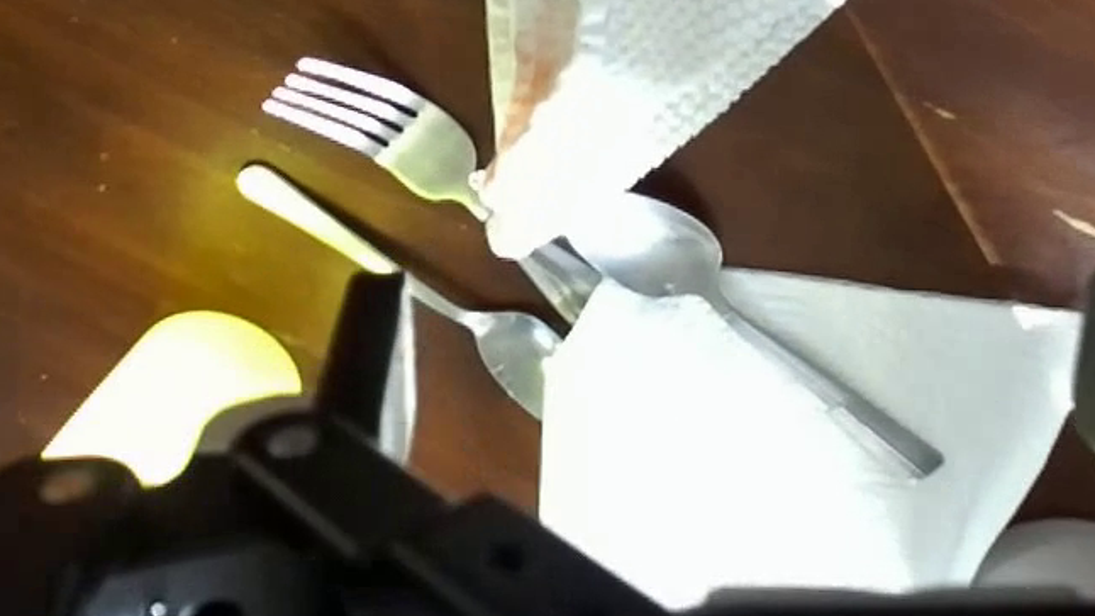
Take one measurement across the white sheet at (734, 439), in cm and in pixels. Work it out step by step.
Actual size ~ 16.2 cm
Edge pixels: (545, 429), (1044, 457)
Size in the image = sqrt((1044 - 545)**2 + (457 - 429)**2) = 500 px
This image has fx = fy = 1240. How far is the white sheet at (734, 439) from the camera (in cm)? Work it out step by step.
Depth = focal length * actual size / size in the image = 1240 * 16.2 / 500 = 40.2 cm
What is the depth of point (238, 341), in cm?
40.6
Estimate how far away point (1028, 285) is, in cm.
37.0
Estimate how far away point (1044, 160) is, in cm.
34.7
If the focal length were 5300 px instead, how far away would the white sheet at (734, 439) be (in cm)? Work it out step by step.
Depth = focal length * actual size / size in the image = 5300 * 16.2 / 500 = 171.7 cm
